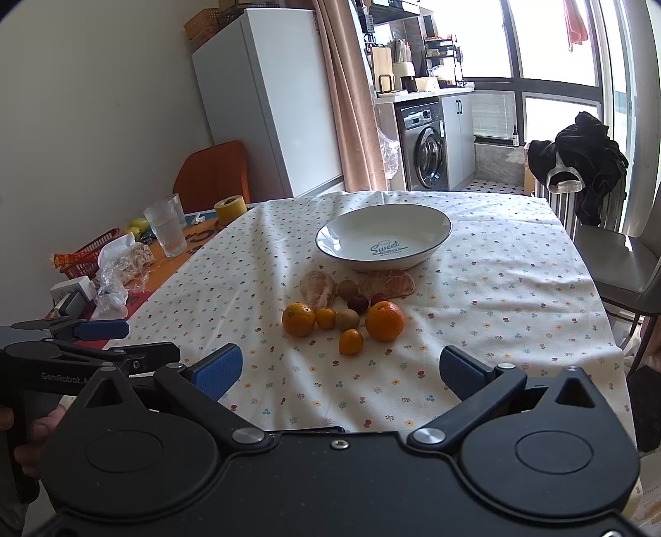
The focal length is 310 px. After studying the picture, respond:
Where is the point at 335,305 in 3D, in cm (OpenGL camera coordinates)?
(-0.5, -4.2, -39.3)

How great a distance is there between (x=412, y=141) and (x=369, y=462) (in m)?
1.98

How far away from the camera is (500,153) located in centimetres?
244.9

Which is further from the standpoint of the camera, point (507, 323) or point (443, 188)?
point (443, 188)

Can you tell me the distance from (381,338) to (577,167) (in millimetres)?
1153

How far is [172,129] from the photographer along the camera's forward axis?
4.103 feet

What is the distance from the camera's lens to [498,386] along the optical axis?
0.07 metres

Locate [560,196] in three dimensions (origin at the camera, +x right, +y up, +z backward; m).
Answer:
(0.948, 0.328, -1.047)

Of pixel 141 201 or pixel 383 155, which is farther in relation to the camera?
pixel 383 155

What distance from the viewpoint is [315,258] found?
19.75 inches

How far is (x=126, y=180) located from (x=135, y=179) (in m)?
0.05

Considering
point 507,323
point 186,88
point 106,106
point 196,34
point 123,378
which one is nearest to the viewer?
point 123,378

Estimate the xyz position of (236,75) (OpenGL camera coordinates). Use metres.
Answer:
(-0.437, 0.832, -1.055)

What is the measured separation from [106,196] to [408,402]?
1474mm

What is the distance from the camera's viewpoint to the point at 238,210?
29.00 inches

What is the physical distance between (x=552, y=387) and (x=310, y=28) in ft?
4.93

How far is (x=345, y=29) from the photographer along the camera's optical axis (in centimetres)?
111.3

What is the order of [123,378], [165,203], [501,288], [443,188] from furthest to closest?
[443,188] > [165,203] > [501,288] > [123,378]

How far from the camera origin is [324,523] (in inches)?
1.38

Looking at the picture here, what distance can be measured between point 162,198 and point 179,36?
0.88 metres

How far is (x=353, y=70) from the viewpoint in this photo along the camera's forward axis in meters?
1.22

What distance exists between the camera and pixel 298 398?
0.28 meters

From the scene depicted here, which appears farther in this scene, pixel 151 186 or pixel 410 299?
pixel 151 186
